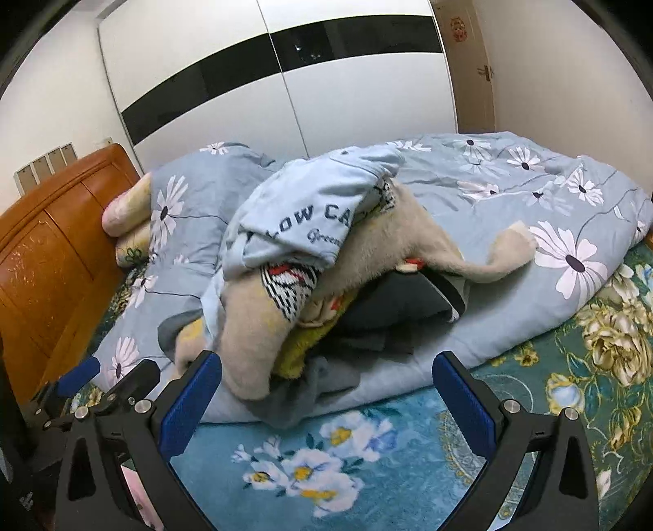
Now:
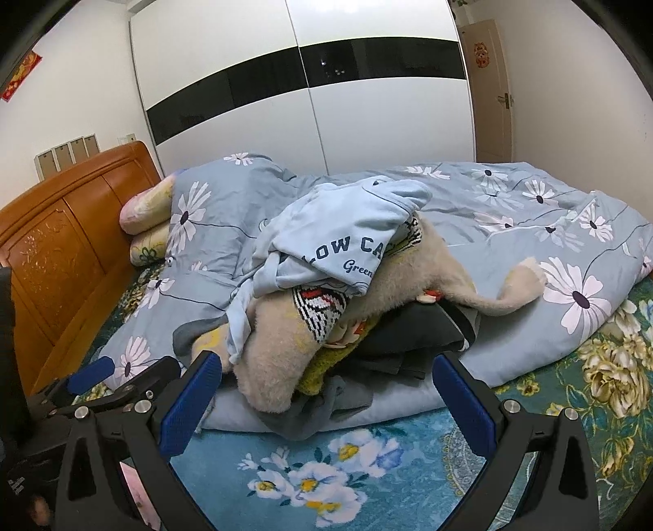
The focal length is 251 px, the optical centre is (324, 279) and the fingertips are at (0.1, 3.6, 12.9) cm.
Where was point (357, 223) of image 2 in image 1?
[320, 190]
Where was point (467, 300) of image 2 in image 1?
[451, 267]
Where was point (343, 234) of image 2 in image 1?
[306, 204]
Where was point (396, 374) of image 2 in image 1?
[382, 351]
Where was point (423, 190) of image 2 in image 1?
[394, 154]
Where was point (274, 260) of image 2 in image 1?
[241, 240]
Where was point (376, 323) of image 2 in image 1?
[354, 297]
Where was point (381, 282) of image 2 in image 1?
[355, 253]
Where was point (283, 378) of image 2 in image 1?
[253, 361]
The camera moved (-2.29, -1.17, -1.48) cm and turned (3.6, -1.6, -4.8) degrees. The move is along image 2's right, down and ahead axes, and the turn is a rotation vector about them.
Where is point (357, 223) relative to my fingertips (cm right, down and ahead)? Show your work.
Match in image 1: (320, 190)
Lens distortion: small
Without the rotation = (320, 190) rotated by (-3.6, 1.6, 4.8) degrees = (334, 208)
Shift in x = 334 - 357 = -23 px
Pixels from centre = 334 - 324 = 10 px
Depth = (focal length · move right - pixels from centre · move ahead) / shift = (251 · (-2.29) - 10 · (-1.48)) / (-23) = (-574.79 - (-14.8)) / (-23) = -559.99 / (-23) = 24.3 cm
Right of the camera ≈ 3.2 cm
Down from the camera ≈ -5.6 cm
Offset = (right, down, depth) - fingertips = (3.2, -5.6, 24.3) - (0.1, 3.6, 12.9) = (3.1, -9.2, 11.4) cm
Between the fingers? no
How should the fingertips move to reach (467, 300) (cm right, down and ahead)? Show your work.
Match in image 1: (451, 267)
Lens distortion: too large to triangulate
Depth ≈ 28.5 cm
Right of the camera ≈ 18.4 cm
Down from the camera ≈ 2.7 cm
Offset = (right, down, depth) - fingertips = (18.4, 2.7, 28.5) - (0.1, 3.6, 12.9) = (18.3, -0.9, 15.6) cm
Between the fingers? no
